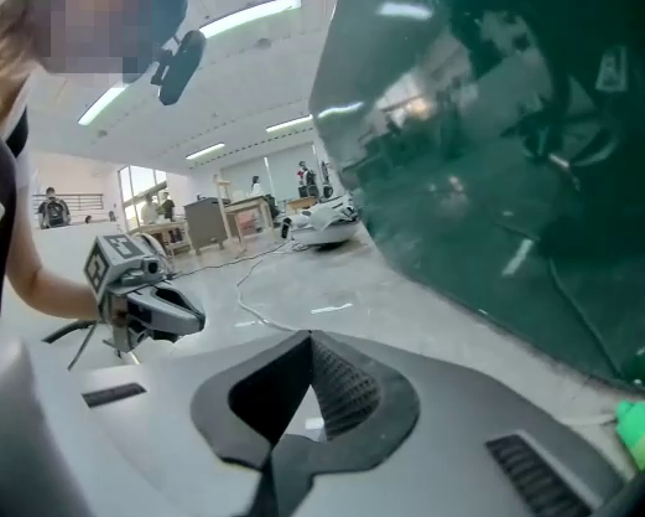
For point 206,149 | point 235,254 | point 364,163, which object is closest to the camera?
point 364,163

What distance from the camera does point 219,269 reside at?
1.09 m

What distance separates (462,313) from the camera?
26.8 centimetres

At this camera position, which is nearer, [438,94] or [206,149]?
[438,94]

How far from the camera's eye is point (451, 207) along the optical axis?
0.21 m

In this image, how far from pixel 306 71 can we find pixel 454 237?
4260 mm

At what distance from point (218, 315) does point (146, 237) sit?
146.1 cm

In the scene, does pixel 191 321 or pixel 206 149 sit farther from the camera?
pixel 206 149

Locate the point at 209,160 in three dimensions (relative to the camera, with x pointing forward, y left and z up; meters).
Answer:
(4.461, 3.295, 2.810)

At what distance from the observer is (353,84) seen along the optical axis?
9.80 inches

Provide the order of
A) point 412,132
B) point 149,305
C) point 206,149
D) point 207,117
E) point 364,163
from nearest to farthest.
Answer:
point 149,305 < point 412,132 < point 364,163 < point 207,117 < point 206,149

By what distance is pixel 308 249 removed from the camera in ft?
3.43

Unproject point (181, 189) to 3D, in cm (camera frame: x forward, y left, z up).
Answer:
(449.1, 422.9, 199.5)

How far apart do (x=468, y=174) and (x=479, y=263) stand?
0.11 m

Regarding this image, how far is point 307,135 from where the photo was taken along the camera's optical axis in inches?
188.02

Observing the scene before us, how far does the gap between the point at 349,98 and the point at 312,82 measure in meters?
4.32

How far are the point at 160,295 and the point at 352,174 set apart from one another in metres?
0.49

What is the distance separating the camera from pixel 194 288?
2.614 ft

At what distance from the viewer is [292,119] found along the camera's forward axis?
388.4 centimetres

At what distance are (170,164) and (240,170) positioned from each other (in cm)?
207.9

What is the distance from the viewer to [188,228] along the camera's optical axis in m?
2.28

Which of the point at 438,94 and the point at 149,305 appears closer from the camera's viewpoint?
the point at 438,94

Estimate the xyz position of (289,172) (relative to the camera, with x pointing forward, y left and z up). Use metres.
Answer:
(4.949, 0.948, 2.441)
